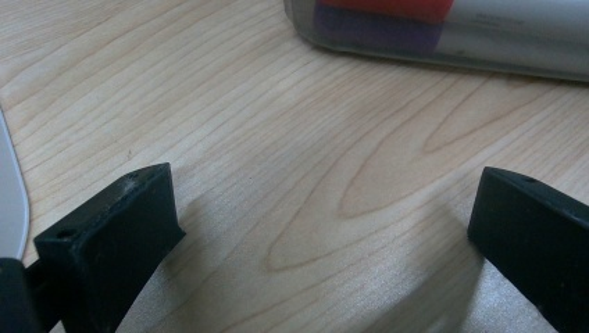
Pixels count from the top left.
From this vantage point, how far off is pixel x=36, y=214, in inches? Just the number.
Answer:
3.9
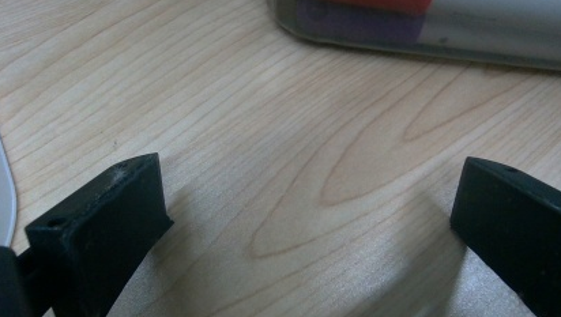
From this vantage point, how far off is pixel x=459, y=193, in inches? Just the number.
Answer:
3.2
